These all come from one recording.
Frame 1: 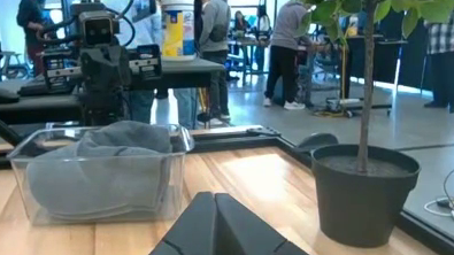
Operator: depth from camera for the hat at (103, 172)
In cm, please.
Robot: 46.1 cm
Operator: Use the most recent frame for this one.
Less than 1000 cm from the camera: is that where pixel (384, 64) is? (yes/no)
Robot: yes
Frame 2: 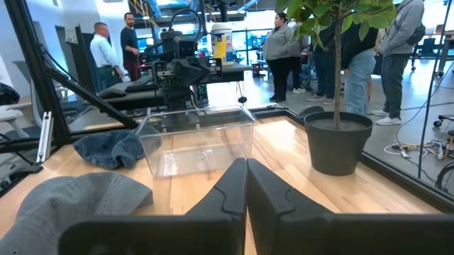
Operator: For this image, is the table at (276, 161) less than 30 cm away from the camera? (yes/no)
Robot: no
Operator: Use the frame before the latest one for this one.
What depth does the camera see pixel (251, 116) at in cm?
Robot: 427.9 cm
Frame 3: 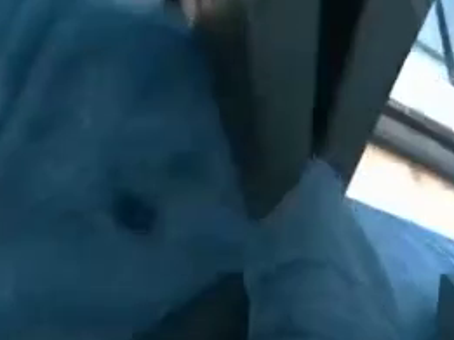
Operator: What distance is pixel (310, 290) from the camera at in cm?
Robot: 9.0 cm
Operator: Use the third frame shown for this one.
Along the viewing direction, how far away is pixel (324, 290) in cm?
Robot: 9.0 cm
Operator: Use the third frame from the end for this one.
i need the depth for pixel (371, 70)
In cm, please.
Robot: 45.5 cm
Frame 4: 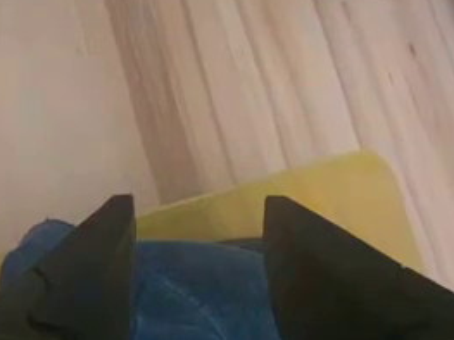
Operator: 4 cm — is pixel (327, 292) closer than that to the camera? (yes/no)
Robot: no
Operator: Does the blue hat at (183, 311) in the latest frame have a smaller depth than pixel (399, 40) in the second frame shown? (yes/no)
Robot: yes
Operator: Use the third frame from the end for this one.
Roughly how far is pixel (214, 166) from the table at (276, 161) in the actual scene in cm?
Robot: 13.7 cm
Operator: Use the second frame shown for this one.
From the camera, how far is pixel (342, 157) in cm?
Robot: 41.1 cm
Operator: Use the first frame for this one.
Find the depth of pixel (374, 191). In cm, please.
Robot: 42.4 cm
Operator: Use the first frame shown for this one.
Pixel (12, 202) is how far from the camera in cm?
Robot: 53.9 cm
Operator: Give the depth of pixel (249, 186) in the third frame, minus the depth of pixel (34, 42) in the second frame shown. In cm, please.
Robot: -51.4 cm
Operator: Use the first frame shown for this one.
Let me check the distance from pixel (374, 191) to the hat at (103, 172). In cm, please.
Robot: 32.0 cm
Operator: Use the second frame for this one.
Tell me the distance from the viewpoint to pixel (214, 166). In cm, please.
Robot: 48.7 cm
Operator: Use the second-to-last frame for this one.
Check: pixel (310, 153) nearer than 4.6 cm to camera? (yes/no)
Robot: no
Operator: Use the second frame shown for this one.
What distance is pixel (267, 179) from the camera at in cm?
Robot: 8.1 cm
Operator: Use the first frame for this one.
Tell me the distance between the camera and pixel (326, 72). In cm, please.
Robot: 504.6 cm
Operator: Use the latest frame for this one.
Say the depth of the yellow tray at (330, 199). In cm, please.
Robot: 38.0 cm
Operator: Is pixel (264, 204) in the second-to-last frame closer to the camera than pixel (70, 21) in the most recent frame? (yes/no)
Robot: yes
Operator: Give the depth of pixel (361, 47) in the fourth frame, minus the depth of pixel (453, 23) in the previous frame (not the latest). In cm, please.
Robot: -261.6 cm
